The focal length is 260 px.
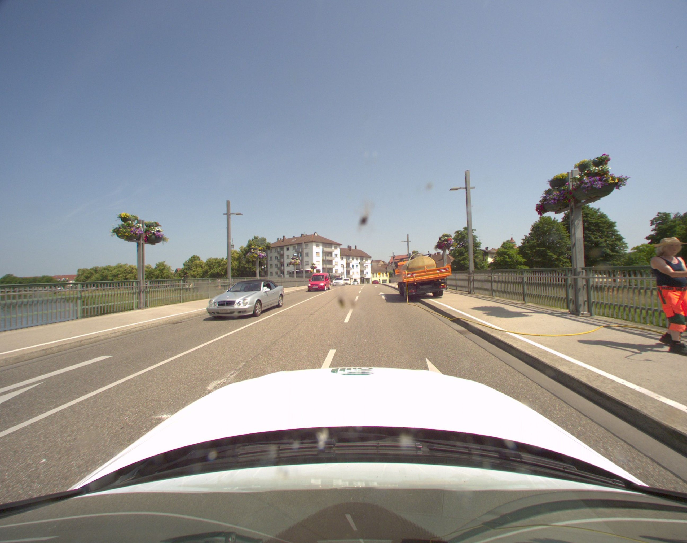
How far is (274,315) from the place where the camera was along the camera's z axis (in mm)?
9541

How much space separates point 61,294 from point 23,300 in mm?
973

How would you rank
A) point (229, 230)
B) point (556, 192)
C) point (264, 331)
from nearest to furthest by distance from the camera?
point (264, 331) < point (556, 192) < point (229, 230)

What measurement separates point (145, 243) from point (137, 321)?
16.3 ft

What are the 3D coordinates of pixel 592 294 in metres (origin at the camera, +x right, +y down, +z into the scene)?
(6.43, 0.64, 6.77)

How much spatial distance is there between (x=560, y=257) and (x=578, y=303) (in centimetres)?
6151

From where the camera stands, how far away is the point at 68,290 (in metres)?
8.60

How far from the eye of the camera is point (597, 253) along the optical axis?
54100 millimetres

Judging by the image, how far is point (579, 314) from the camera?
700cm

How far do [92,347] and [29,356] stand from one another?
2.98 ft

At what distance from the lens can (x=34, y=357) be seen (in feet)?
17.3

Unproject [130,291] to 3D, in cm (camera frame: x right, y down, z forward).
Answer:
(-940, 93, 1108)

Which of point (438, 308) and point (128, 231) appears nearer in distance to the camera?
point (438, 308)

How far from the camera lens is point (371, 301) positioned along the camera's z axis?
13.4 metres

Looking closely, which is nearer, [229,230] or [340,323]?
[340,323]

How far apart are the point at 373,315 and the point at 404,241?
29.6 metres

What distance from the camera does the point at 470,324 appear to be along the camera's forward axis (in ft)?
21.8

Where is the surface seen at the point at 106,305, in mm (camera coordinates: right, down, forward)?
(-9434, 1351, 10049)

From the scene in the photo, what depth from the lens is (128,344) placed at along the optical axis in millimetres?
6065

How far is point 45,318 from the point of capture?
26.6ft

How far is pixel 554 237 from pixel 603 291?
6377cm

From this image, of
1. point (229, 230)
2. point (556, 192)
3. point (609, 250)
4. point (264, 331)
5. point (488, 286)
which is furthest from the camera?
point (609, 250)

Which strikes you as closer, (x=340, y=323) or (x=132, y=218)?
(x=340, y=323)
